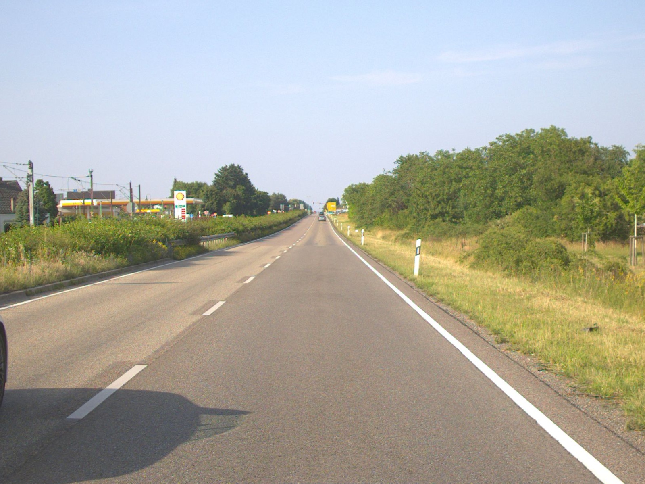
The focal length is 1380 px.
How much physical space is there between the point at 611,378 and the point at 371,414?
3.40m

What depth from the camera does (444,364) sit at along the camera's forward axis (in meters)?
15.0

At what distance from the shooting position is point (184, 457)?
29.9 ft

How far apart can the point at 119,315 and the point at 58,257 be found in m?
12.6

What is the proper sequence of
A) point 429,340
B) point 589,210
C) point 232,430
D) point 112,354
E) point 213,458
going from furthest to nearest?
1. point 589,210
2. point 429,340
3. point 112,354
4. point 232,430
5. point 213,458

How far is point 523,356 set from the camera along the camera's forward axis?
54.5ft

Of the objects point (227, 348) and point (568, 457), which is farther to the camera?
point (227, 348)

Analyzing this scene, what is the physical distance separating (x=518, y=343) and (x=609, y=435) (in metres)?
8.09

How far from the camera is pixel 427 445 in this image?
967 cm

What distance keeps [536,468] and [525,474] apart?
259 millimetres

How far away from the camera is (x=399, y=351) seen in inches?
649

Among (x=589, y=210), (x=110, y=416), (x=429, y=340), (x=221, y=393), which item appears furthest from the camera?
(x=589, y=210)

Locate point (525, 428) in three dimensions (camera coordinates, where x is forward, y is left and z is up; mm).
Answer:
(10368, -1527, -1394)

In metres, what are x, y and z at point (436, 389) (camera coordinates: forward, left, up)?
(12.74, -1.05, -1.35)

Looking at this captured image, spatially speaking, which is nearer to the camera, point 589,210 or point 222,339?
point 222,339

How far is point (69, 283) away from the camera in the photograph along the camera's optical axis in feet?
101

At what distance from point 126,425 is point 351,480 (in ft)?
8.84

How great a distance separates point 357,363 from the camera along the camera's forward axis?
1499 cm

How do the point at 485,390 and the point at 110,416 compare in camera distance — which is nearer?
the point at 110,416

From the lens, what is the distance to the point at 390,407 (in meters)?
11.6

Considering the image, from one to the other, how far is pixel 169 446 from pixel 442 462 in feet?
6.23

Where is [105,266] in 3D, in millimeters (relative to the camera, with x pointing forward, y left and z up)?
(36585, 5739, -655)

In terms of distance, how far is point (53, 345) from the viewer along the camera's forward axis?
55.8 feet
